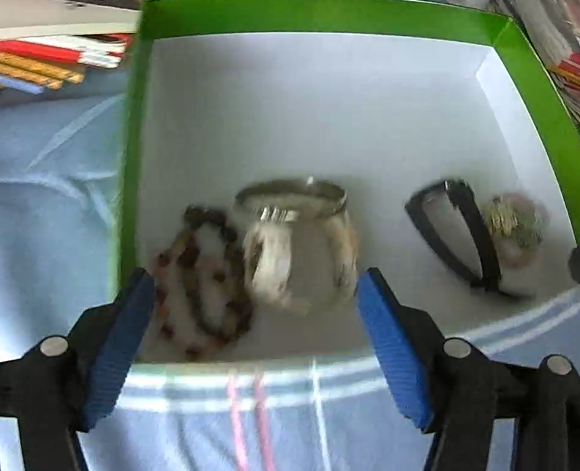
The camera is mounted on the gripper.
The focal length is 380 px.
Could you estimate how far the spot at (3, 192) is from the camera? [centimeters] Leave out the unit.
20.3
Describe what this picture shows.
A white-bottomed box with green sides sits on a blue striped cloth, holding several bracelet-like items and a black strap-like object, with a gripper's fingers reaching in from the bottom edge.
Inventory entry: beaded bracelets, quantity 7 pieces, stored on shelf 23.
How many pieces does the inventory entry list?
The entry lists 7 pieces.
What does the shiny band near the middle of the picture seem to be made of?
It seems to be made of metal.
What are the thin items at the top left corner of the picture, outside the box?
Pencils or similar thin sticks
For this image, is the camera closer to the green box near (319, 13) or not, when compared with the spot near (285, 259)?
No
